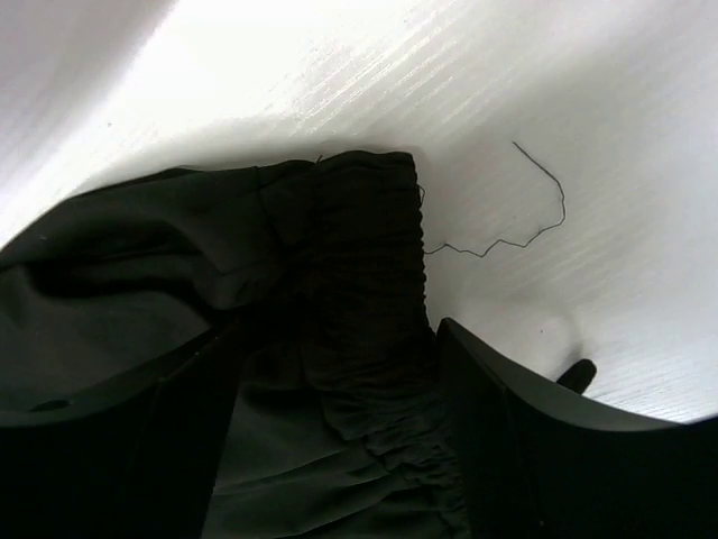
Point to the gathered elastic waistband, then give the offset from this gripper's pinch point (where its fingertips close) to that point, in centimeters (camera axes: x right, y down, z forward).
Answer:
(359, 247), offset (0.6, -2.6, -1.0)

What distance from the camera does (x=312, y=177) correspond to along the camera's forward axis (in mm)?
136

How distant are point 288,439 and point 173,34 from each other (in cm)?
14.4

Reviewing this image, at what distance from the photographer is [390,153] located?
132 millimetres

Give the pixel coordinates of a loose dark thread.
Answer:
(504, 241)

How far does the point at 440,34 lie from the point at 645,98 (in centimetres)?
5.7

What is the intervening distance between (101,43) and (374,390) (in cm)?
13.9

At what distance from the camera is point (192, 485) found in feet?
0.34

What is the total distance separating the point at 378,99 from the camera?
12.5cm

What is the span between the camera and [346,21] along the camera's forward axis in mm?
114

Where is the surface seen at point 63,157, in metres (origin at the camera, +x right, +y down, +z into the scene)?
(-0.103, -0.041, 0.150)

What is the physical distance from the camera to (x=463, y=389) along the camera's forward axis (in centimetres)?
11.5

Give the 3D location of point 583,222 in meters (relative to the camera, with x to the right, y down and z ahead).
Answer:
(0.071, -0.017, 0.138)

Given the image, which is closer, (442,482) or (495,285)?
(495,285)

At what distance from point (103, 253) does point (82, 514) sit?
0.374 ft

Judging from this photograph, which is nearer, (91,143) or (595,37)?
(595,37)

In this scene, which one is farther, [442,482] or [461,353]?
[442,482]

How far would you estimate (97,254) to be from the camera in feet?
0.52

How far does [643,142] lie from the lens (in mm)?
122
